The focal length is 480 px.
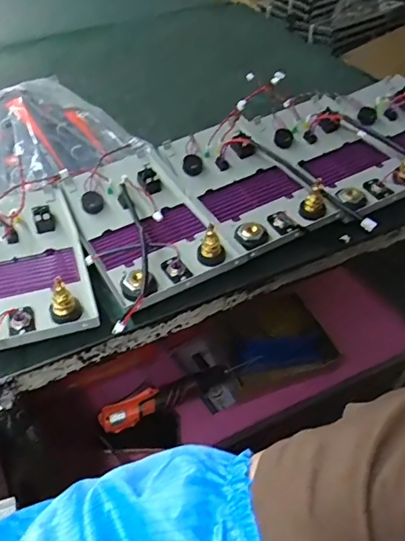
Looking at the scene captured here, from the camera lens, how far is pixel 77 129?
698 mm

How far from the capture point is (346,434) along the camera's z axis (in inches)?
9.37

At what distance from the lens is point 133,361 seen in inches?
37.01

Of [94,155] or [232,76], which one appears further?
[232,76]

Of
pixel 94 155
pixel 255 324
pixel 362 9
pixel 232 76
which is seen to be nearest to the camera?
pixel 94 155

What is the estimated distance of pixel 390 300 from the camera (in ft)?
3.664

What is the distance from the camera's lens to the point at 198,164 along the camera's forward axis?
0.664m

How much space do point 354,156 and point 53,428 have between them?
23.60 inches

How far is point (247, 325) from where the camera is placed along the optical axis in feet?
2.967

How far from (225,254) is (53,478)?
16.26 inches

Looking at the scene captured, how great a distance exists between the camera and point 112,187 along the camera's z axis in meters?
0.615

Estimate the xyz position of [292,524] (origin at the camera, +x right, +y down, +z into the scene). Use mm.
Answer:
(43, 122, 233)

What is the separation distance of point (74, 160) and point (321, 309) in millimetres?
727

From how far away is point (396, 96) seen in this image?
805 millimetres

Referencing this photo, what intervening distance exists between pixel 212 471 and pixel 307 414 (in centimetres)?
69.7

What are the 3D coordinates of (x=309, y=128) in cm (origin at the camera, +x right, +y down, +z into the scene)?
(15.6, -20.8, 73.1)

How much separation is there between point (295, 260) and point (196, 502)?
14.22 inches

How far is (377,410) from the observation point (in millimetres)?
235

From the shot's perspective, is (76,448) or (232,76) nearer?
(76,448)

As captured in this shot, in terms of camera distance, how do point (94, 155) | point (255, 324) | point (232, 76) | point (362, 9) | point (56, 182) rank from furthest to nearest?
point (362, 9) → point (255, 324) → point (232, 76) → point (94, 155) → point (56, 182)

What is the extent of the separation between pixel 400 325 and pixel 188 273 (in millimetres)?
743

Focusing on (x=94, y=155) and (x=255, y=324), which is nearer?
(x=94, y=155)

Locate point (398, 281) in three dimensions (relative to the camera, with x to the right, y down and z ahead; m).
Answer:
(0.410, 0.024, 1.053)
